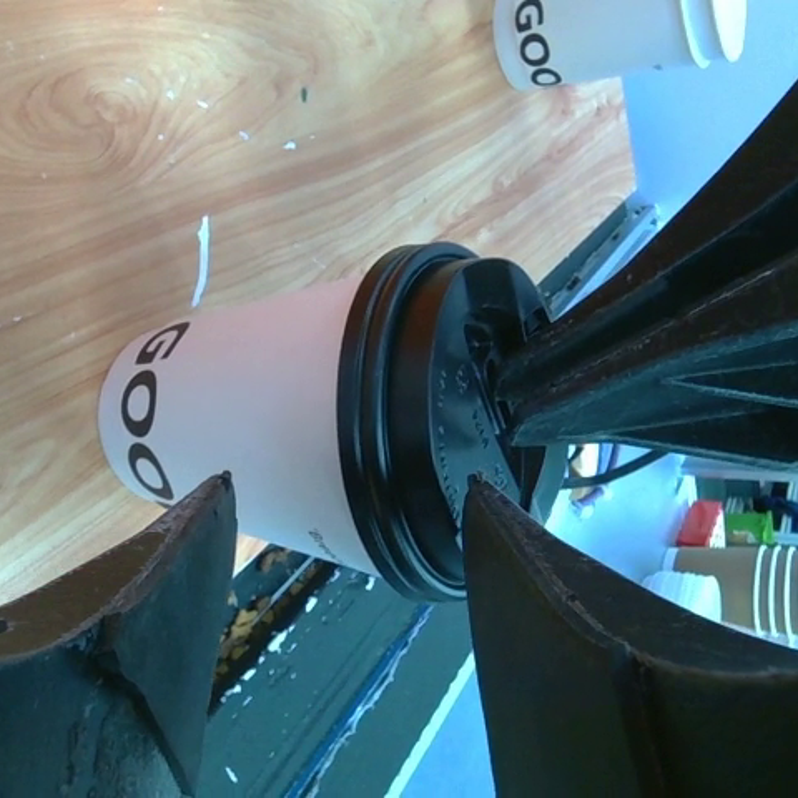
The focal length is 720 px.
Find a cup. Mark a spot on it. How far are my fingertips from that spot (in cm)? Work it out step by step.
Where the fingertips would meet: pixel (348, 490), depth ≈ 14.9 cm
Cup: pixel (310, 389), depth ≈ 15.6 cm
Ahead = object depth − fingertip depth = 15.6 − 14.9 = 0.7 cm
Right of the fingertips ≈ -0.8 cm
Down from the fingertips ≈ -2.1 cm
Total distance = √(ahead² + right² + down²) = √(0.7² + (-0.8)² + (-2.1)²) = 2.4 cm
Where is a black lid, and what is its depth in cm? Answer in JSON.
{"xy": [448, 306], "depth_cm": 15.6}
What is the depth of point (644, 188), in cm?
74.1
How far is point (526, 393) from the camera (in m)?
0.177
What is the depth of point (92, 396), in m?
0.222
